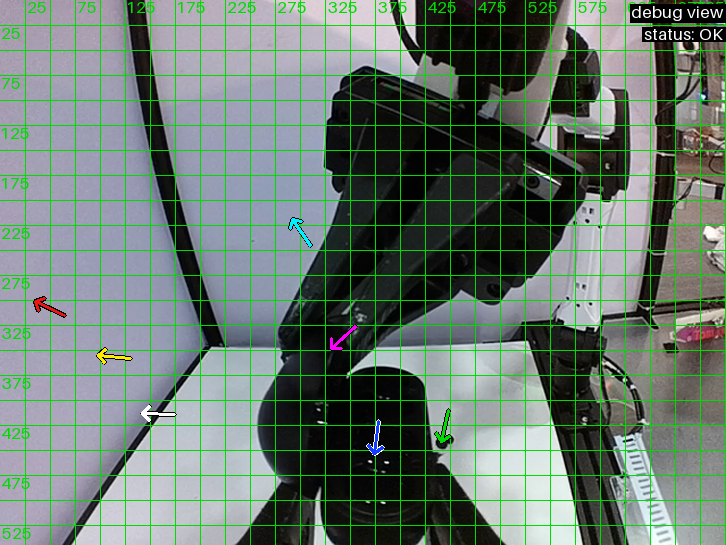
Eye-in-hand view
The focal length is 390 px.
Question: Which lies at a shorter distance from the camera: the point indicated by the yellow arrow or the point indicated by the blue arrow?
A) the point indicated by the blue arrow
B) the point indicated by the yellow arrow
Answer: A

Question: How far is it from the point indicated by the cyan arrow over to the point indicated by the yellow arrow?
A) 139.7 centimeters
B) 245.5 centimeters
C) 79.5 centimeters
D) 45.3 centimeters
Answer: D

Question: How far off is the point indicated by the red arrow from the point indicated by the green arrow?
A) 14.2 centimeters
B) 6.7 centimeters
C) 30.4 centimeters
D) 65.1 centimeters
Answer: D

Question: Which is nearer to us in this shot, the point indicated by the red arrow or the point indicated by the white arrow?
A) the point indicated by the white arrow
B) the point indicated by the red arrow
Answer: B

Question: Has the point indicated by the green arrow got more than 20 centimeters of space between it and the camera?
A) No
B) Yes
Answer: B

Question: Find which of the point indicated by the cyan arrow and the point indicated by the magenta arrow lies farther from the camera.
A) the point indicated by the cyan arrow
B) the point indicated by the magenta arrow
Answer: A

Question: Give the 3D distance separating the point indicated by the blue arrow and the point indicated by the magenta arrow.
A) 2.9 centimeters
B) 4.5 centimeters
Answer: A

